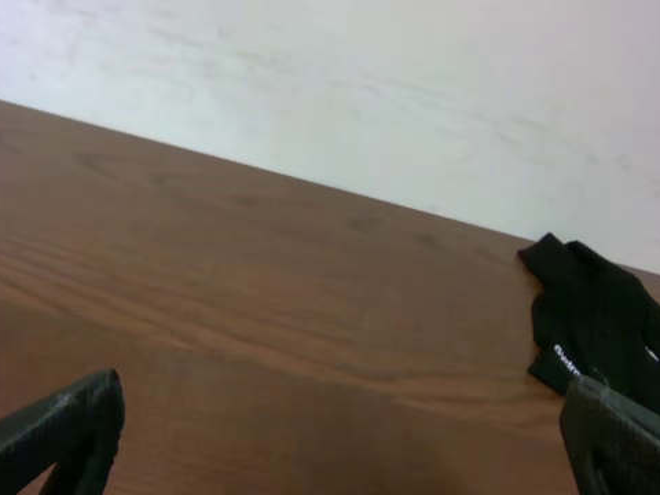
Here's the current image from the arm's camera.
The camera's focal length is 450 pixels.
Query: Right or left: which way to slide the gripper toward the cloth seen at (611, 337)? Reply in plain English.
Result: Right.
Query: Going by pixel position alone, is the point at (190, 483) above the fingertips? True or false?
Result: False.
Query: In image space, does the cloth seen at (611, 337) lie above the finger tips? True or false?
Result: True.
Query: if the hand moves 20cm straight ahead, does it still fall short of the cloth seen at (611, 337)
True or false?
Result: True.
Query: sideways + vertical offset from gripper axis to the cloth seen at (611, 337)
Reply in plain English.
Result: Move 25.8cm right and 18.8cm down.
